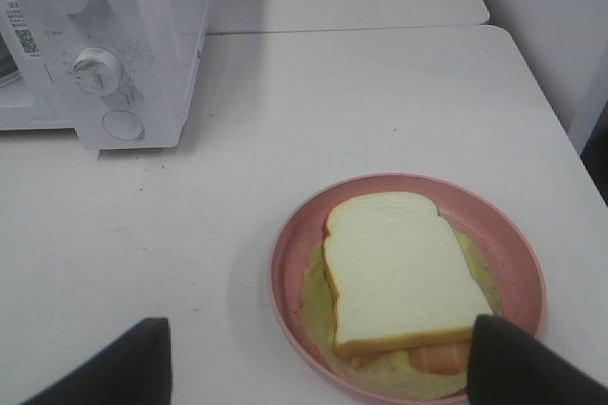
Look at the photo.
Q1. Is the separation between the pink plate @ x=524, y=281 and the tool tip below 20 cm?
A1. No.

